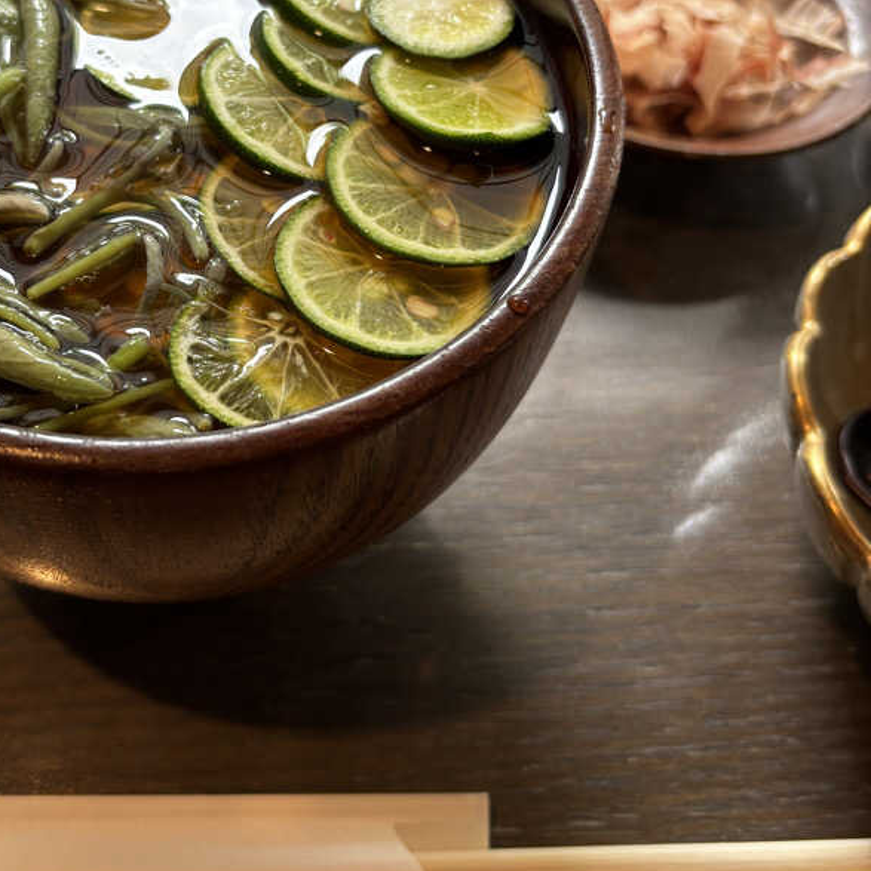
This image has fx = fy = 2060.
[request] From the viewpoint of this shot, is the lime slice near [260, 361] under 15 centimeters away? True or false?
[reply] false
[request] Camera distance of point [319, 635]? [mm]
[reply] That's 383 millimeters.
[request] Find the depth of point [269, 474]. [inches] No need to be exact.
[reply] That's 12 inches.
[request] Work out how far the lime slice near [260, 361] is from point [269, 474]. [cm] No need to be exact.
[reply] It comes to 5 centimeters.
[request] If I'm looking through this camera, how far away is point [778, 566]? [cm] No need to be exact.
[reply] The depth is 40 centimeters.
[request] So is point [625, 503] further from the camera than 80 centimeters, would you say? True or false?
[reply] false
